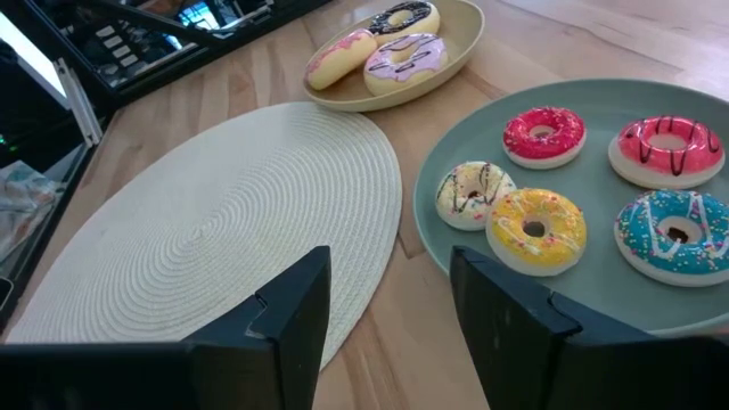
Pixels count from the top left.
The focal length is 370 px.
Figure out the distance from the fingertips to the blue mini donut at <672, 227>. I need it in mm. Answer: 147 mm
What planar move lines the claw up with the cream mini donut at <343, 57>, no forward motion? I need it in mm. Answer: 29 mm left / 64 mm up
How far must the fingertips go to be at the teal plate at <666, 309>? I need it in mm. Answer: 135 mm
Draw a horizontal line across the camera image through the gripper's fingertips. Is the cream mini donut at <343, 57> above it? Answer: yes
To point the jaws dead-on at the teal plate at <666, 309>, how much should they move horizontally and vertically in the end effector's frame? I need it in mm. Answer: 122 mm right / 43 mm down
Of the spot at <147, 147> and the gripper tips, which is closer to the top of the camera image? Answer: the spot at <147, 147>
